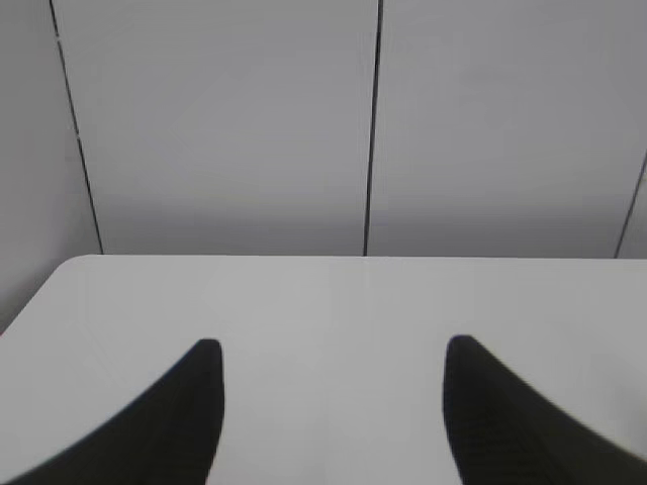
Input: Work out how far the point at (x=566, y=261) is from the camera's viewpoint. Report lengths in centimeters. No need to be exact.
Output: Depth: 66 centimeters.
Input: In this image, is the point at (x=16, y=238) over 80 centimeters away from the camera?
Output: No
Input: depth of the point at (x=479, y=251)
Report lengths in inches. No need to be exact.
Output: The depth is 29 inches.
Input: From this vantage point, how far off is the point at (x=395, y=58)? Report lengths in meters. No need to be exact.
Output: 0.61 meters.
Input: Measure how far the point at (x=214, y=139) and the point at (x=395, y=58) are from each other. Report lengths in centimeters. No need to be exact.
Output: About 25 centimeters.
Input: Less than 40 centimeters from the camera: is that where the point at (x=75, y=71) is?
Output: No
